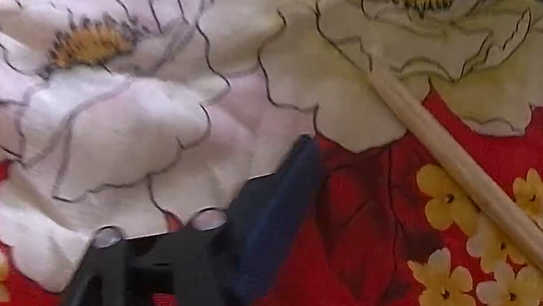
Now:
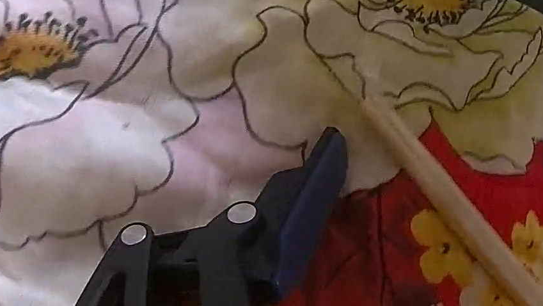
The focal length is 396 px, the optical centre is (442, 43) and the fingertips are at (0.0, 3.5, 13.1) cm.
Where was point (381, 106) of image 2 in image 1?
[387, 78]
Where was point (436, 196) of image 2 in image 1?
[440, 155]
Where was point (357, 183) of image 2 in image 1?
[369, 141]
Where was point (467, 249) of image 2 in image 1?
[472, 201]
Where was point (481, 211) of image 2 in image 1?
[484, 169]
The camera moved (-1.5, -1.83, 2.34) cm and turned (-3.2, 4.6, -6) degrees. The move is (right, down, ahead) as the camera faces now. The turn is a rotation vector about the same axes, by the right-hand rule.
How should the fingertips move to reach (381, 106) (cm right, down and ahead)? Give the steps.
Match in image 1: (387, 78)
Lens distortion: small
Without the rotation = (387, 78) rotated by (3.2, -4.6, 6) degrees = (352, 48)
Parallax in y = 48 − 106 = -58 px
Pixels from centre = 48 − 43 = 5 px
Depth = (focal length × move down − pixels from centre × move ahead) / parallax = (396 × (-1.83) − 5 × 2.34) / (-58) = (-724.68 − 11.7) / (-58) = -736.38 / (-58) = 12.7 cm
Right of the camera = (x − centre x) × depth / focal length = (381 − 442) × 12.7 / 396 = -2.0 cm
Down from the camera = (y − centre y) × depth / focal length = (106 − 43) × 12.7 / 396 = 2.0 cm
Offset = (right, down, depth) − fingertips = (-2.0, 2.0, 12.7) − (0.0, 3.5, 13.1) = (-2.0, -1.5, -0.4) cm
Is that point where the fingertips would close? maybe
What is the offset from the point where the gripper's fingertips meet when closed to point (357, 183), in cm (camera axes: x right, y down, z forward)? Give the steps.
Match in image 1: (369, 141)
Lens distortion: small
Without the rotation = (369, 141) rotated by (3.2, -4.6, 6) degrees = (328, 110)
Parallax in y = 110 − 183 = -73 px
Pixels from centre = 110 − 43 = 67 px
Depth = (focal length × move down − pixels from centre × move ahead) / parallax = (396 × (-1.83) − 67 × 2.34) / (-73) = (-724.68 − 156.78) / (-73) = -881.46 / (-73) = 12.1 cm
Right of the camera ≈ -2.7 cm
Down from the camera ≈ 4.5 cm
Offset = (right, down, depth) − fingertips = (-2.7, 4.5, 12.1) − (0.0, 3.5, 13.1) = (-2.7, 1.0, -1.0) cm
Is that point where the fingertips would close? maybe
